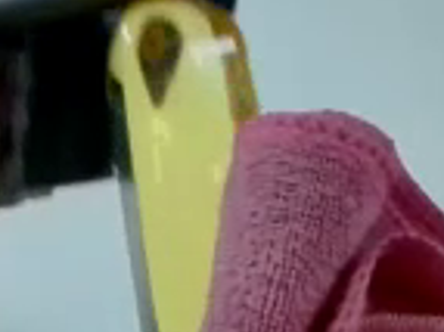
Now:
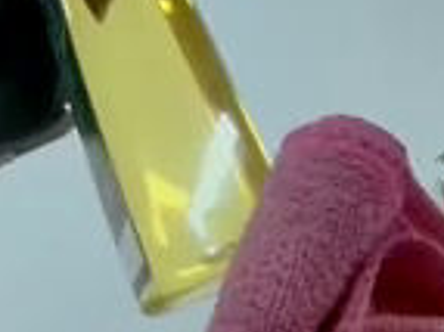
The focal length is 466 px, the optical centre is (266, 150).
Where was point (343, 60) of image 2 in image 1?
[389, 124]
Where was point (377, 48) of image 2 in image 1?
[426, 120]
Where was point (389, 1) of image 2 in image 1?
out of view
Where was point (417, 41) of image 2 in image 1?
out of view
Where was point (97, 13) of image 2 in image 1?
moved
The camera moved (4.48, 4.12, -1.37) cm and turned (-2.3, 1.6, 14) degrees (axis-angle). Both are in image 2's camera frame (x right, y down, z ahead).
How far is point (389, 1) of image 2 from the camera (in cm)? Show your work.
Match in image 1: out of view, so can't triangulate
Estimated depth ≈ 96.2 cm
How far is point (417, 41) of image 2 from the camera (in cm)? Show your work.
Match in image 1: out of view, so can't triangulate
Estimated depth ≈ 96.0 cm
